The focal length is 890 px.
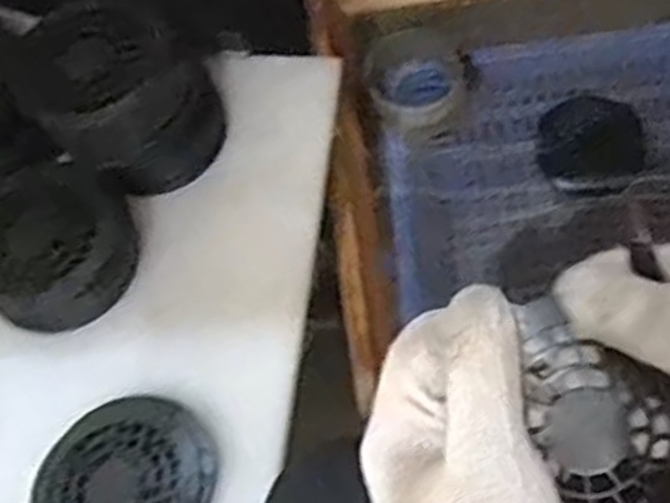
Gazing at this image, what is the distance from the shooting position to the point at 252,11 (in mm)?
780

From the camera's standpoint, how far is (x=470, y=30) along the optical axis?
878mm

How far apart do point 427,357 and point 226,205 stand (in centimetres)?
36.8

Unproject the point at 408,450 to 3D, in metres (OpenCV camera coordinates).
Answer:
(0.027, 0.069, 0.312)

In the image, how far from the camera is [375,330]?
0.686 metres

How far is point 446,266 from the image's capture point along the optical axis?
0.791 meters

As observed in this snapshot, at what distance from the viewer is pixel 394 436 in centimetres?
31.7

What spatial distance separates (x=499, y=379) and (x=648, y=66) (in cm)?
62.1

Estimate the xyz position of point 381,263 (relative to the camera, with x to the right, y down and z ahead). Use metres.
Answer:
(0.042, 0.010, 0.746)

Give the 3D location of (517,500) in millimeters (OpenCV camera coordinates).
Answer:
(60, 82, 286)

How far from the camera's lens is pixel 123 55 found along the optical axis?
62.1 centimetres

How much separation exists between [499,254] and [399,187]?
0.351ft

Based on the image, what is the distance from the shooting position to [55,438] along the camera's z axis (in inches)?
23.77

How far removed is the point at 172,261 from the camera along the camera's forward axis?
0.654 metres

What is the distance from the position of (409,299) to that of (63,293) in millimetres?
276

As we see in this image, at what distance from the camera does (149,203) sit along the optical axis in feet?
2.192

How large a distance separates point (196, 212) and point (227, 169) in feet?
0.123

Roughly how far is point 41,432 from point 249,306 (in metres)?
0.143
